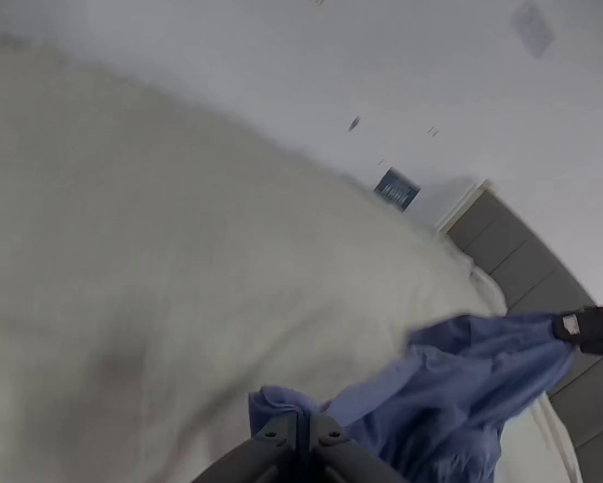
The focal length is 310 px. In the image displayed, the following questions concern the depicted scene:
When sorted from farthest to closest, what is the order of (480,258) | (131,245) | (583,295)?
(480,258)
(583,295)
(131,245)

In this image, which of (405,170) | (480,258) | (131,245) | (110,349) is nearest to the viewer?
(110,349)

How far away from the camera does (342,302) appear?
463mm

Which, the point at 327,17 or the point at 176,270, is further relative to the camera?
the point at 327,17

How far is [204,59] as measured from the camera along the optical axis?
0.840 metres

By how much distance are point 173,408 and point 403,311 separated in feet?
1.462

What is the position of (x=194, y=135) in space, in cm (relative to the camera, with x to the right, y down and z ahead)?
(-23.0, -23.6, 63.6)

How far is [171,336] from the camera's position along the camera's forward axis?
26.5 centimetres

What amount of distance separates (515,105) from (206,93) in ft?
3.842

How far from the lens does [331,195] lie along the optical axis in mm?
800

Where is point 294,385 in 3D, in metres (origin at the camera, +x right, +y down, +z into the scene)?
(-0.007, 0.150, 0.302)

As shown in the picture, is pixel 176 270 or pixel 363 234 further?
pixel 363 234

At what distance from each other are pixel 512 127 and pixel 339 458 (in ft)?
4.743

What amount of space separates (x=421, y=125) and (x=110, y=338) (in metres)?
1.146

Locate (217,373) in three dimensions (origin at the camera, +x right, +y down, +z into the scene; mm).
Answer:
(-79, 121, 265)

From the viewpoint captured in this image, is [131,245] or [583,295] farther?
[583,295]

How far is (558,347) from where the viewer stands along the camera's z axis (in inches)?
9.97

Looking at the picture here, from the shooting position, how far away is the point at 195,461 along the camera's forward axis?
192mm

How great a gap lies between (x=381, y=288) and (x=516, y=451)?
435 mm

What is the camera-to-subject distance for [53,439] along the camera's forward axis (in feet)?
0.463

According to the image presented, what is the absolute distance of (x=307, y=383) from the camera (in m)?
0.312

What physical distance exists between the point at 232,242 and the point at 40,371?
0.290 m

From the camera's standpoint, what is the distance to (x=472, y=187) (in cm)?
121.2
